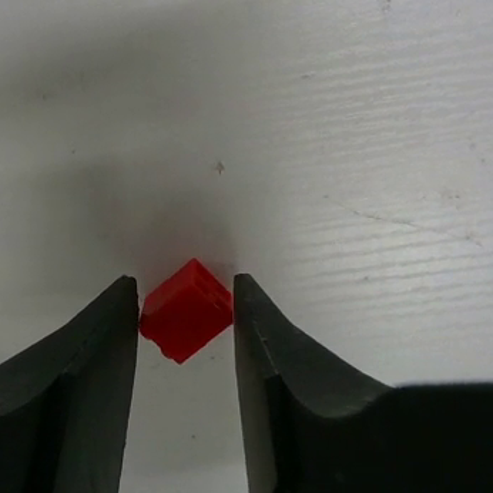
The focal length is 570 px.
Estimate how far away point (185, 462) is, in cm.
18.1
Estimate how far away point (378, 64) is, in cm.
13.6
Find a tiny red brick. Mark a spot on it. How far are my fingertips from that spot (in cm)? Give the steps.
Where the fingertips would meet: at (185, 287), depth ≈ 14.9 cm
Tiny red brick: at (188, 309), depth ≈ 14.3 cm
Forward = object depth - fingertip depth = 14.3 - 14.9 = -0.6 cm
Right of the fingertips ≈ 0.1 cm
Down from the fingertips ≈ 0.5 cm
Distance = sqrt(forward^2 + right^2 + down^2) = sqrt((-0.6)^2 + 0.1^2 + 0.5^2) = 0.8 cm
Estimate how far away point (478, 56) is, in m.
0.134
